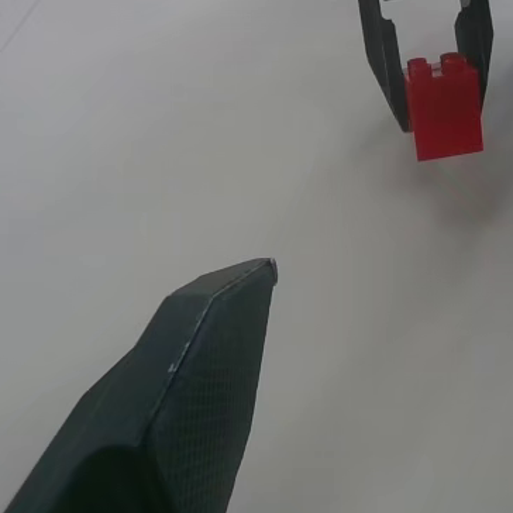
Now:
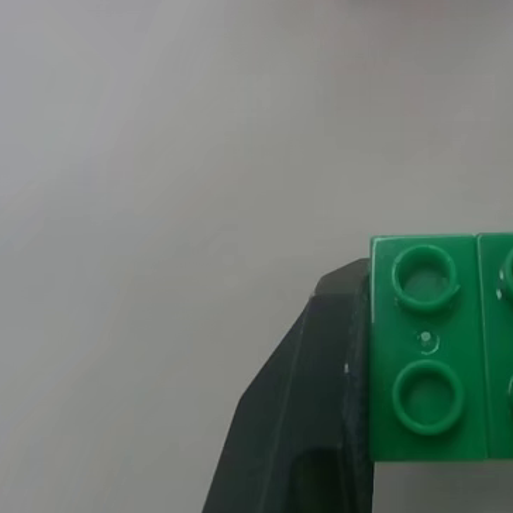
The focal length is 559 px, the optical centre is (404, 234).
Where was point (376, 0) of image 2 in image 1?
[375, 189]
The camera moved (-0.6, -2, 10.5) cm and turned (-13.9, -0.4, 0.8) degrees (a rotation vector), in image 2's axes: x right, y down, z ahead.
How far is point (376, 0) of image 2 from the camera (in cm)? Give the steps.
In image 1: (375, 189)
Lens distortion: small
Corrected for the turn = (375, 189) rotated by (13.9, 0.4, -0.8) degrees = (376, 47)
Shift in y = 47 - 0 = 47 px
Pixels from centre = 47 - 234 = -187 px
Depth = (focal length * move down - pixels from centre * move ahead) / shift = (559 * (-2) - (-187) * 10.5) / 47 = (-1118 - (-1963.5)) / 47 = 845.5 / 47 = 18.0 cm
